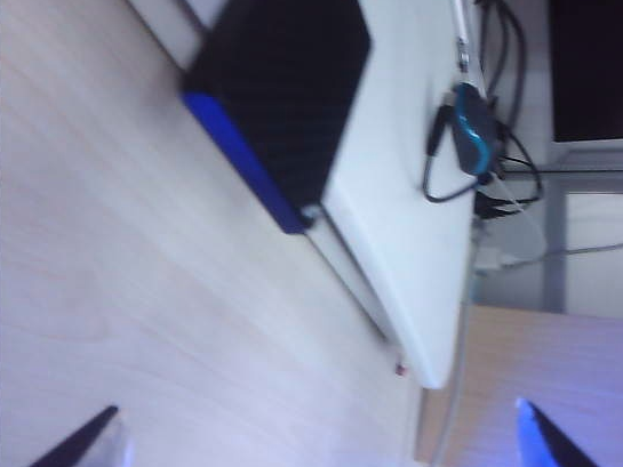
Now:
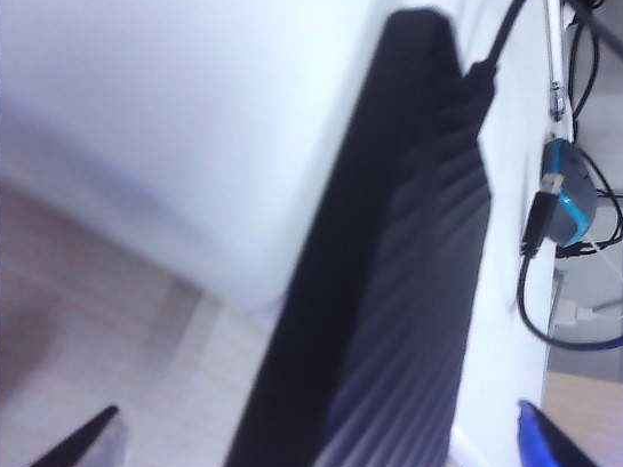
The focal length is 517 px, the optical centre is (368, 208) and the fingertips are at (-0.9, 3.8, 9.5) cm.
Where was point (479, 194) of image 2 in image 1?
[358, 22]
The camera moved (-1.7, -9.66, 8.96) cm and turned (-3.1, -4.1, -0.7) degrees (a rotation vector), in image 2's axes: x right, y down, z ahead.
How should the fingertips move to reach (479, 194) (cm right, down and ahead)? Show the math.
Match in image 1: (358, 22)
Lens distortion: small
Without the rotation = (358, 22) rotated by (3.1, 4.1, 0.7) degrees = (398, -10)
Disparity in y = -10 − 194 = -204 px
Pixels from centre = -10 − 208 = -218 px
Depth = (focal length × move down − pixels from centre × move ahead) / disparity = (517 × (-9.66) − (-218) × 8.96) / (-204) = (-4994.22 − (-1953.28)) / (-204) = -3040.94 / (-204) = 14.9 cm
Right of the camera = (x − centre x) × depth / focal length = (479 − 368) × 14.9 / 517 = 3.2 cm
Down from the camera = (y − centre y) × depth / focal length = (194 − 208) × 14.9 / 517 = -0.4 cm
Offset = (right, down, depth) − fingertips = (3.2, -0.4, 14.9) − (-0.9, 3.8, 9.5) = (4.1, -4.2, 5.4) cm
Would the fingertips close on that exact spot? no
